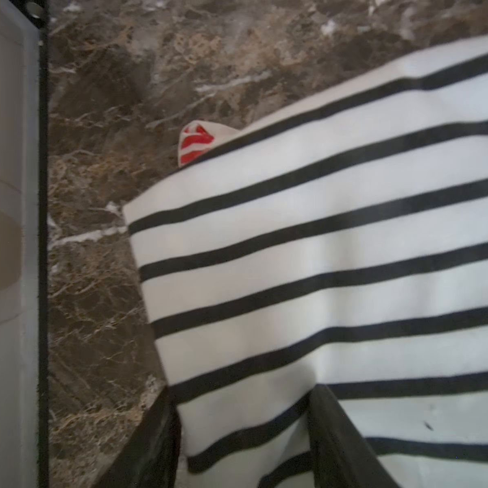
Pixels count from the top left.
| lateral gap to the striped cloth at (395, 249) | right 0.05 m |
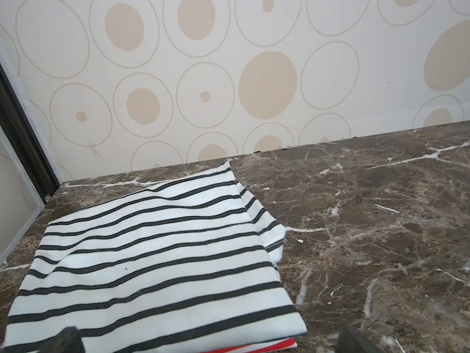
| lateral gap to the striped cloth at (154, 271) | left 0.04 m |
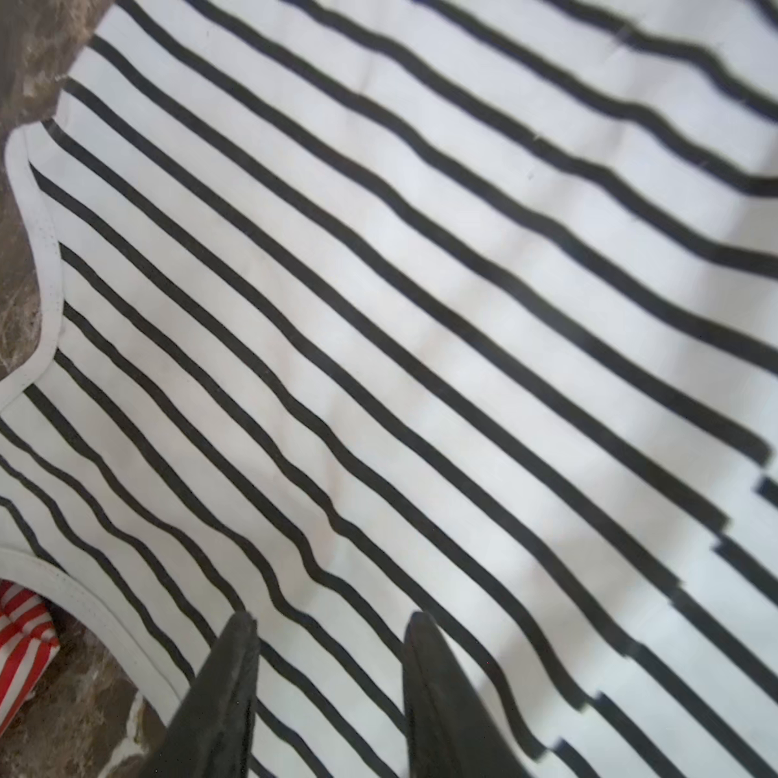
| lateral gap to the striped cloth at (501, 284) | right 0.06 m |
